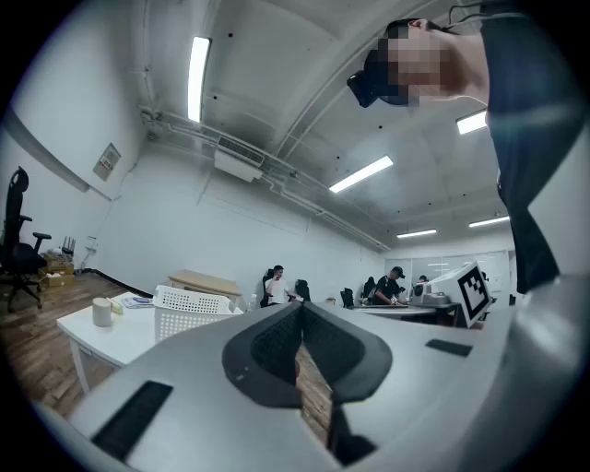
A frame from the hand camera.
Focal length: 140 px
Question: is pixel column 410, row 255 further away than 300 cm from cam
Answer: yes

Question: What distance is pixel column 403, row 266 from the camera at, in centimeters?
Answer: Close to 442.9 cm.

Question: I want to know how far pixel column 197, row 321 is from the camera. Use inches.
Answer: It's 15.2 in away.

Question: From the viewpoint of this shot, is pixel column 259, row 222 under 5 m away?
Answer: yes

